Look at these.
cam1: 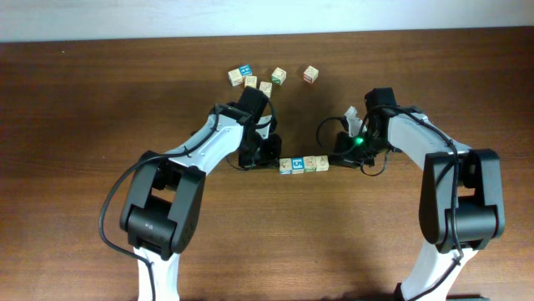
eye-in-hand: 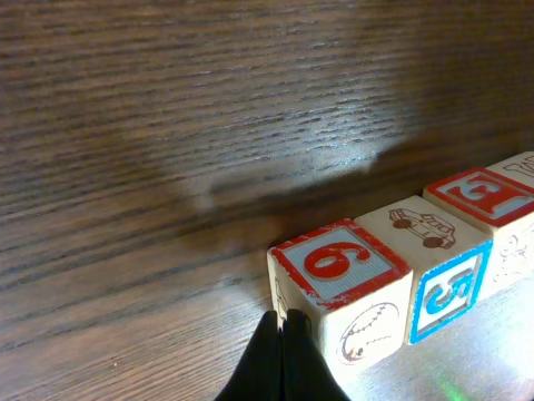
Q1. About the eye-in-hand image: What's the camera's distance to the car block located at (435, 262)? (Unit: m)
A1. 0.097

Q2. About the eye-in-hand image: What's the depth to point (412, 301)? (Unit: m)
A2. 0.098

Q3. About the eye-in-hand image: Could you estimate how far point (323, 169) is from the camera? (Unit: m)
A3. 0.103

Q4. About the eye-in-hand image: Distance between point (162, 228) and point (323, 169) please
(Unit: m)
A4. 0.047

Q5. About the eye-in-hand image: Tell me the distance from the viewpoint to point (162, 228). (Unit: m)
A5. 0.089

